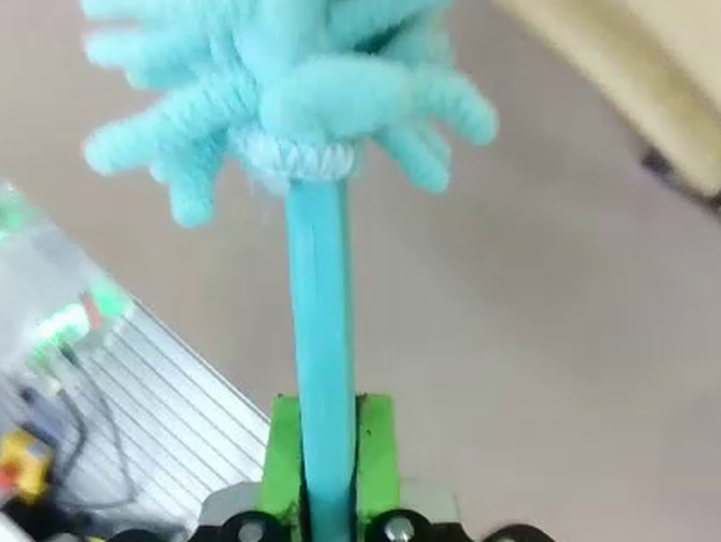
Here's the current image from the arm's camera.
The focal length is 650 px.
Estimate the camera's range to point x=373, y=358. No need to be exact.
56 cm.
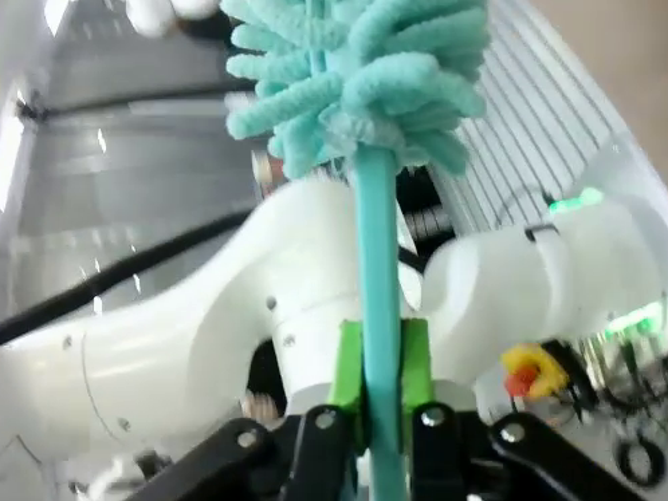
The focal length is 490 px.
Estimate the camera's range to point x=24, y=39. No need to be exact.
306 cm.
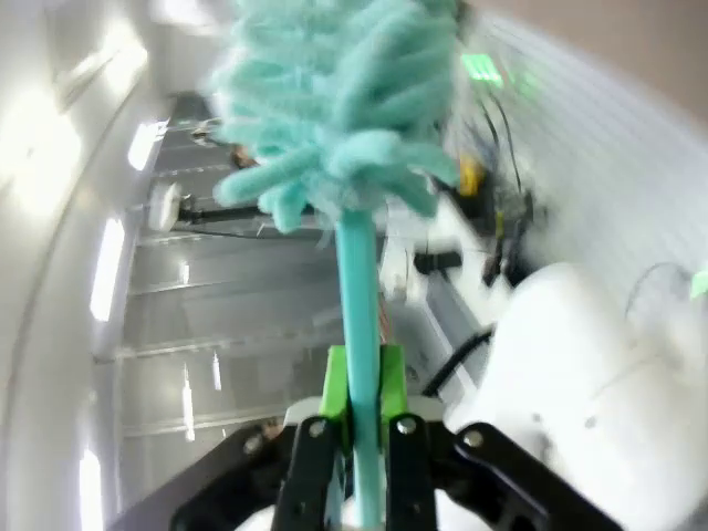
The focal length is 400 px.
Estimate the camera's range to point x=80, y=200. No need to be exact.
242 cm.
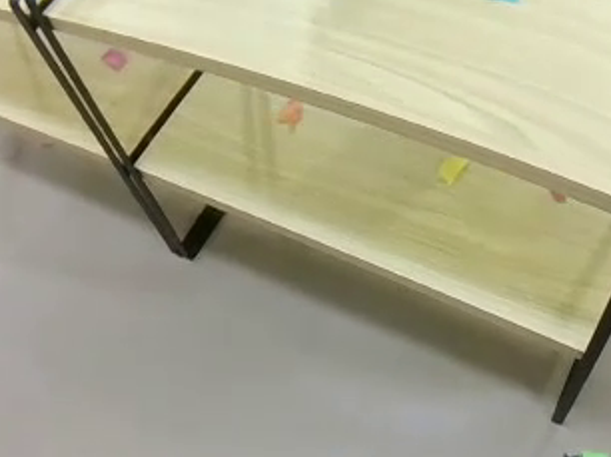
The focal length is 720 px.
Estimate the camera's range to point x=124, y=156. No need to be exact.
59 cm.
